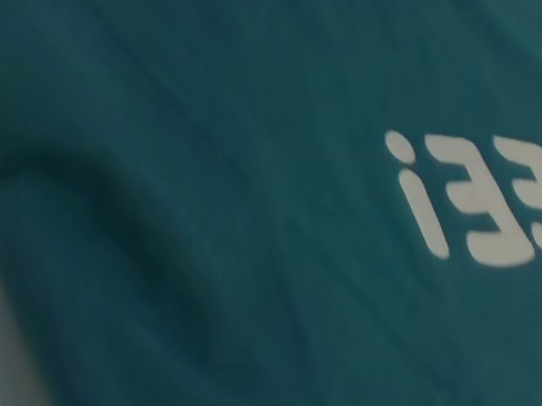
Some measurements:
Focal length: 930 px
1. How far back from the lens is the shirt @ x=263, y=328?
23.9cm
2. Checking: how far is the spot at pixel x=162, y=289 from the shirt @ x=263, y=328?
3.3cm
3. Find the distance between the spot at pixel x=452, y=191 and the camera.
33.6cm
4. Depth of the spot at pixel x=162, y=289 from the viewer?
22.0cm
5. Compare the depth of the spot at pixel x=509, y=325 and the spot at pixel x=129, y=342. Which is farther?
the spot at pixel x=509, y=325
